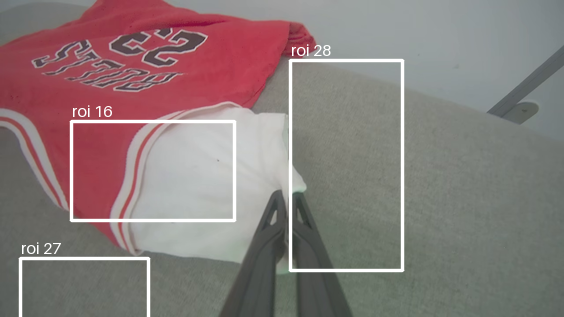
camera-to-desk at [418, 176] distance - 22.3 centimeters
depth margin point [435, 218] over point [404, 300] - 3.2 centimeters
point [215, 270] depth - 17.8 centimeters
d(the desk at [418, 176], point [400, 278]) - 10.3 centimeters
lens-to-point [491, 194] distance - 21.7 centimeters
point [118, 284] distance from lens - 17.4 centimeters
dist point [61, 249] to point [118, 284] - 6.9 centimeters
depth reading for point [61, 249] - 18.7 centimeters
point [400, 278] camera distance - 17.8 centimeters
